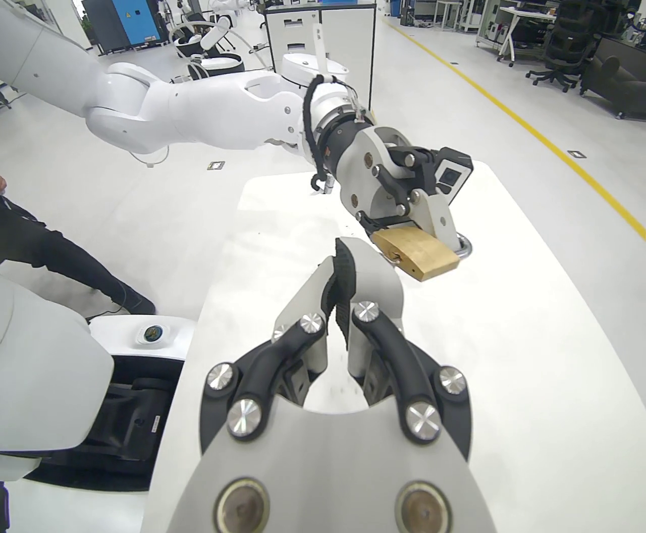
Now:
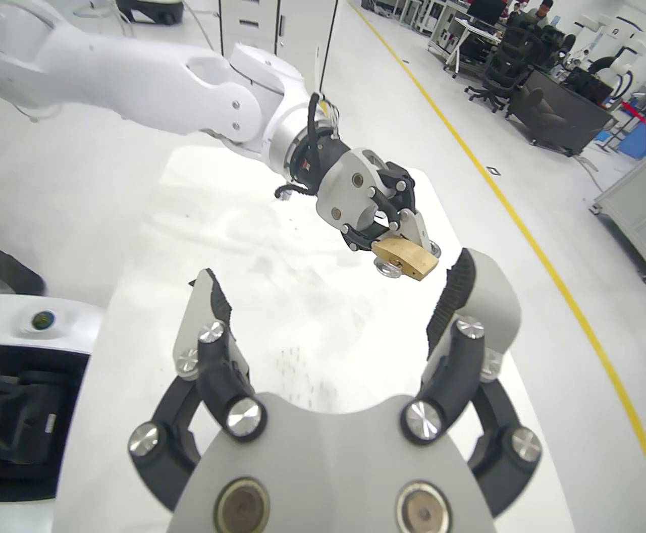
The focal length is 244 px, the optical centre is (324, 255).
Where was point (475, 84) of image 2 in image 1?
[537, 67]
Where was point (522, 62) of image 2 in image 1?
[586, 34]
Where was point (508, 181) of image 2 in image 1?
[597, 163]
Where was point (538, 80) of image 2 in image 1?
[610, 48]
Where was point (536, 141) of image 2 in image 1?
[622, 113]
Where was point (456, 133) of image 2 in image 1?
[525, 121]
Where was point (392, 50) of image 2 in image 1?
[438, 56]
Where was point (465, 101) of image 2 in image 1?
[528, 87]
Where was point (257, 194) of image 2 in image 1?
[318, 208]
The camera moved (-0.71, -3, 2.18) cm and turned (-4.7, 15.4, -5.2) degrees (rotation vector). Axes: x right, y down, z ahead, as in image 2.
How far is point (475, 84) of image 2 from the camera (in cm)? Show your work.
Same point in image 1: (537, 67)
Lens distortion: too large to triangulate
Depth ≈ 388.4 cm
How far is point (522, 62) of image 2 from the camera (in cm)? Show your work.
Same point in image 1: (586, 34)
Lens distortion: too large to triangulate
Depth ≈ 289.5 cm
